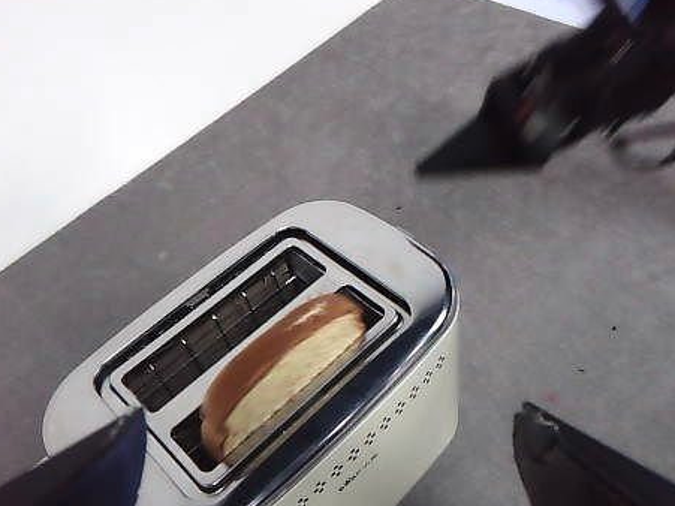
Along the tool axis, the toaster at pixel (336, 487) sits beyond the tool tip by 22 cm.
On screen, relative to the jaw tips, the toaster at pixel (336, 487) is lower.
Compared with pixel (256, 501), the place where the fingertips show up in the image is higher.
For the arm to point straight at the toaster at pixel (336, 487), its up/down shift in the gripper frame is 17 cm down.
